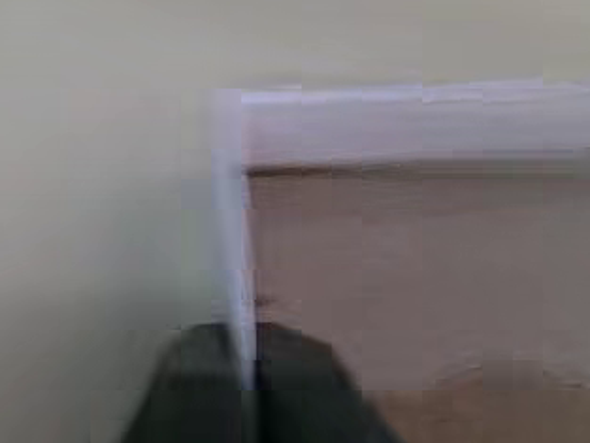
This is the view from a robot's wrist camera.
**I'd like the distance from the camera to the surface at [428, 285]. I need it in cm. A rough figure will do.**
11 cm

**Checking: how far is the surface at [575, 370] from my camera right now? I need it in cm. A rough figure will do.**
11 cm

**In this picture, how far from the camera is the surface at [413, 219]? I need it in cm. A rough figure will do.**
12 cm

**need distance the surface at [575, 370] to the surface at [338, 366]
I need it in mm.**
50 mm

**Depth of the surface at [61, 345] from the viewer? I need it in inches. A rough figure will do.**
4 in

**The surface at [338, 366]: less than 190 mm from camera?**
yep

